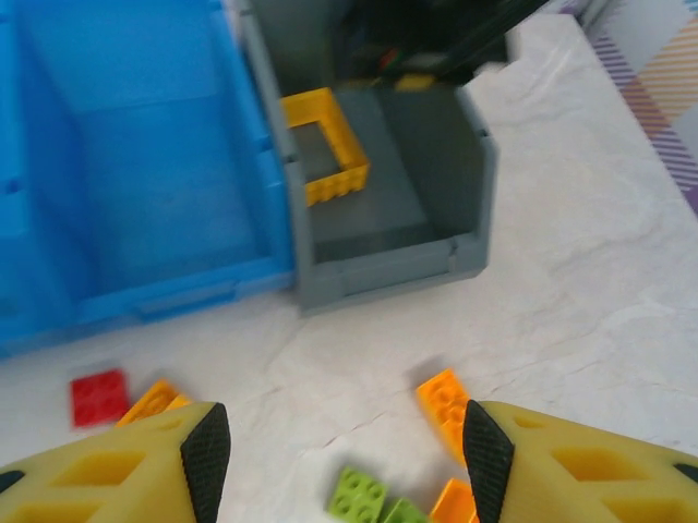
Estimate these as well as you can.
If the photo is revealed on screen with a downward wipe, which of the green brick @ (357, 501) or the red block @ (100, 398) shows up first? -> the red block
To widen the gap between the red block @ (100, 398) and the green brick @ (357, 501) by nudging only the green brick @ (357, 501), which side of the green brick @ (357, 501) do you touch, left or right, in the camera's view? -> left
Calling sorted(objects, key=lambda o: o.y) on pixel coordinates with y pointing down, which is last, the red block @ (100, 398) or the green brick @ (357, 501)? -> the green brick
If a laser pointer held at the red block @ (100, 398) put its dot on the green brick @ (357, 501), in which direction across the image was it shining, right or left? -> right
